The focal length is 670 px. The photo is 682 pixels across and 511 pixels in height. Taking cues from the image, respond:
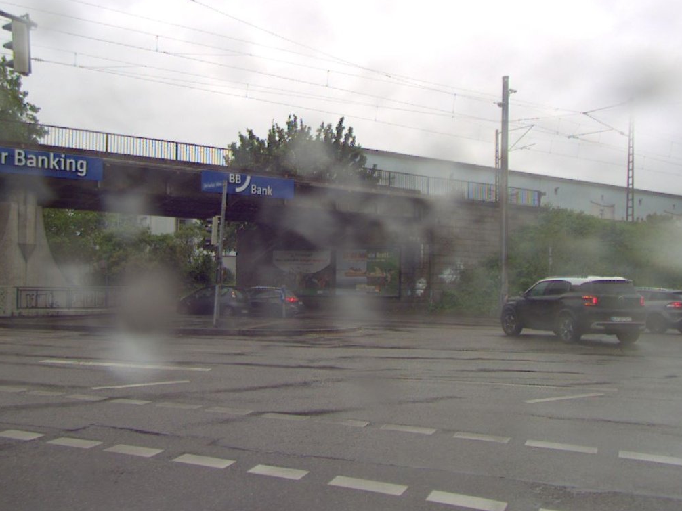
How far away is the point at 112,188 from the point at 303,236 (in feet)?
40.5

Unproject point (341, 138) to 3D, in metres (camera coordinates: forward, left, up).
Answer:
(56.66, 0.08, 9.38)

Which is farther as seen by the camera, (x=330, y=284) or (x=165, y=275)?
(x=165, y=275)

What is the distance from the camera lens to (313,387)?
9.20 metres

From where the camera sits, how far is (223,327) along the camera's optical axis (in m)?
18.7

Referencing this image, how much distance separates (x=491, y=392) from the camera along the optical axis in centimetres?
918

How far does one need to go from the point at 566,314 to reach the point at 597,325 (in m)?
0.78

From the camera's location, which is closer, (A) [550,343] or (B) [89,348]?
(B) [89,348]

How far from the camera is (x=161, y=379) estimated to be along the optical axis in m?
9.62

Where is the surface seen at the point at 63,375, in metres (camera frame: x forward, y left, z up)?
(9.73, 4.27, -1.79)

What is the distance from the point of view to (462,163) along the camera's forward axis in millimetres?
80207

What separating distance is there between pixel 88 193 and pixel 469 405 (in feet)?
86.6

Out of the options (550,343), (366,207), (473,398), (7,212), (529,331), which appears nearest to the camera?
(473,398)

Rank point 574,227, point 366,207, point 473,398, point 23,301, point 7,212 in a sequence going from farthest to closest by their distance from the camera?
point 574,227 → point 366,207 → point 7,212 → point 23,301 → point 473,398

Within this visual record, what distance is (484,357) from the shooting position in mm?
13275

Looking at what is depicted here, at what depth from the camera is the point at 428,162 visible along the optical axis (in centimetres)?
7667

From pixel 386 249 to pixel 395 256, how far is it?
0.64 meters

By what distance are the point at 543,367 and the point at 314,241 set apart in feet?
92.1

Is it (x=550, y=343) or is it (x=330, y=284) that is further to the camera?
(x=330, y=284)

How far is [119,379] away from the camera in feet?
31.6

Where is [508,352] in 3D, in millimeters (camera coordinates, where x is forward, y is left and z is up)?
(14305, -3333, -1915)

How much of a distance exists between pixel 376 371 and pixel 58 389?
5038 mm

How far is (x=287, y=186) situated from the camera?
32.0m
